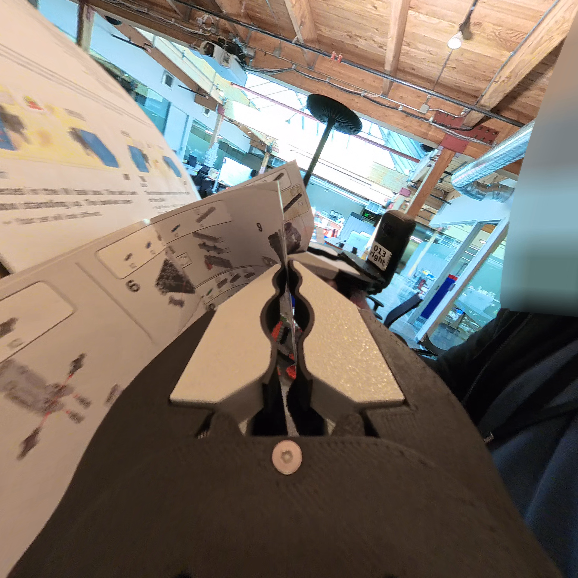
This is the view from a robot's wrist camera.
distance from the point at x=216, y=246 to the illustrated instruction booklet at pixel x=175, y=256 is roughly four centimetres
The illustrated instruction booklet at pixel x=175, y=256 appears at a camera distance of seventeen centimetres.
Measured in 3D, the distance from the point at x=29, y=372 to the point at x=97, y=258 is six centimetres.
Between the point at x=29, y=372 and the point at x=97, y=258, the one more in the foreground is the point at x=29, y=372.
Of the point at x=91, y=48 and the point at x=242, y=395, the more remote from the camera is the point at x=91, y=48.
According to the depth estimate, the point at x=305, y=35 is three hundred twenty-six centimetres from the camera.
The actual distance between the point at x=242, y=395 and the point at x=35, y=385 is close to nine centimetres.
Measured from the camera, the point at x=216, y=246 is sixteen centimetres away.
